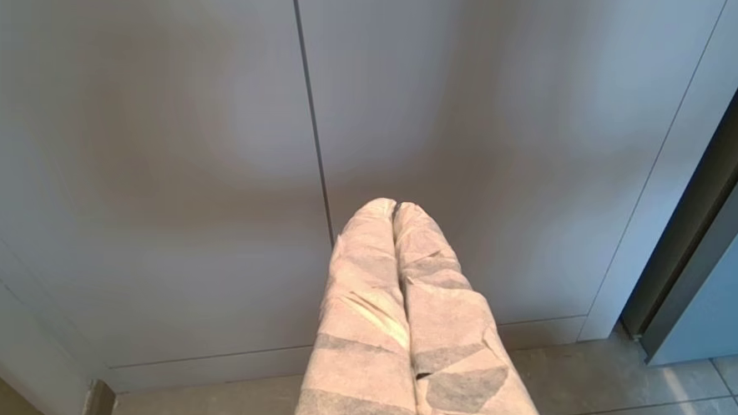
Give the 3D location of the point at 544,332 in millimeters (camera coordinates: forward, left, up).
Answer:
(1085, -341, -246)

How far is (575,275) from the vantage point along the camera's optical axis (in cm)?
96.2

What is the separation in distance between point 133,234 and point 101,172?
112 millimetres

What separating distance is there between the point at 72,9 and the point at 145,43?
0.07 m

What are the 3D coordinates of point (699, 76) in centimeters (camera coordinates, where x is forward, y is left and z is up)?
(70.1, -39.8, 15.8)

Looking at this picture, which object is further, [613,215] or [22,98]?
[613,215]

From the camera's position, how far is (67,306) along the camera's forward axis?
0.80 meters

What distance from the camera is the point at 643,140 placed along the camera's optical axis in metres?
0.76

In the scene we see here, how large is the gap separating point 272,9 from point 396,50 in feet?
0.45

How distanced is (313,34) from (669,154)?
0.53 metres

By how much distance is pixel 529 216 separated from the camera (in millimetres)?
838

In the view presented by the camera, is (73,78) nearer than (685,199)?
Yes

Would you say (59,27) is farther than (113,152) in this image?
No

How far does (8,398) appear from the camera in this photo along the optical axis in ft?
2.26

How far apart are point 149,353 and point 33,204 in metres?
0.38

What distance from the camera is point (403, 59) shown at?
2.035 ft

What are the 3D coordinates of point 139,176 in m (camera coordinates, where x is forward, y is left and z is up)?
(0.663, 0.283, 0.038)

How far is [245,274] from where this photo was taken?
82.7 centimetres

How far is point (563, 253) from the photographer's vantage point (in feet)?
3.00

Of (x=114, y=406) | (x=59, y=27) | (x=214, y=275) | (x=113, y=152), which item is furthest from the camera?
(x=114, y=406)

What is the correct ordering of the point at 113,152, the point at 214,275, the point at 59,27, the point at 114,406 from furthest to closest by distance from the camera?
the point at 114,406, the point at 214,275, the point at 113,152, the point at 59,27

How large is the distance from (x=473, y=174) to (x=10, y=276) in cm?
65.1

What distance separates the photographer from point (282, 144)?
0.67 metres
